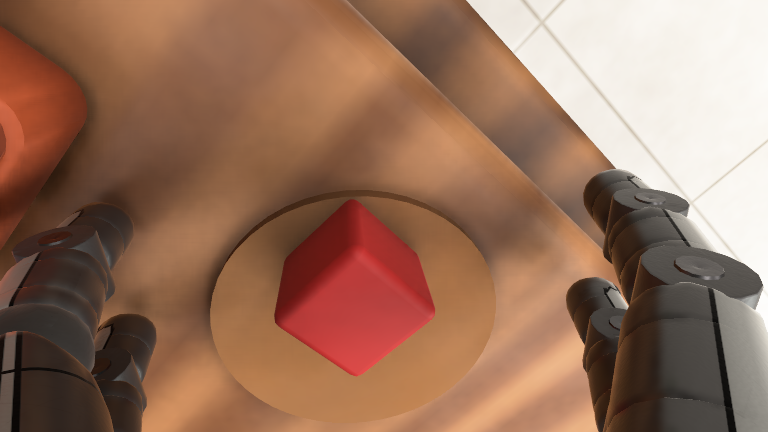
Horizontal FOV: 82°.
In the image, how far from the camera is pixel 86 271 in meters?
0.092

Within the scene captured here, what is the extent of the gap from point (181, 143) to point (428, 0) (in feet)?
0.311

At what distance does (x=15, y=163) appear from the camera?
93 millimetres

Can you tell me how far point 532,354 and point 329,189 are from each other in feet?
0.355

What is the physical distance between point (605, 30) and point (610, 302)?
90.9cm

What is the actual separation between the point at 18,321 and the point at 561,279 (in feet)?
0.506

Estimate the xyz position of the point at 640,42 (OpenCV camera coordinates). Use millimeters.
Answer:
(515, -348, 881)

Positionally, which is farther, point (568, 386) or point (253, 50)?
point (568, 386)

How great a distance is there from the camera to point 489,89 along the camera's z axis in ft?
0.551

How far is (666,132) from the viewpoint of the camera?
975mm

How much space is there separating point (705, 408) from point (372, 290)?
0.239 feet

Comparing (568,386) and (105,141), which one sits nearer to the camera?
(105,141)

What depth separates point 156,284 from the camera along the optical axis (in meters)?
0.145

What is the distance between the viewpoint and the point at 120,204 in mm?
132

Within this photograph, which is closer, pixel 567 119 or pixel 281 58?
pixel 281 58

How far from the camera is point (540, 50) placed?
2.848ft

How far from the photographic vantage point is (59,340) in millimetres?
71

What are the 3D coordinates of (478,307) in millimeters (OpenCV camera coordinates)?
(34, 33, 157)

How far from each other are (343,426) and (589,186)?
13.7 cm

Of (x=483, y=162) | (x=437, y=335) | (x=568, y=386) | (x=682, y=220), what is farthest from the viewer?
(x=568, y=386)

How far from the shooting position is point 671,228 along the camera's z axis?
0.089m

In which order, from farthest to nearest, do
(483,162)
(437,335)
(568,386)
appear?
(568,386) > (437,335) > (483,162)

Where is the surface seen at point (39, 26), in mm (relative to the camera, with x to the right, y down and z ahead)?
(-86, -47, 109)
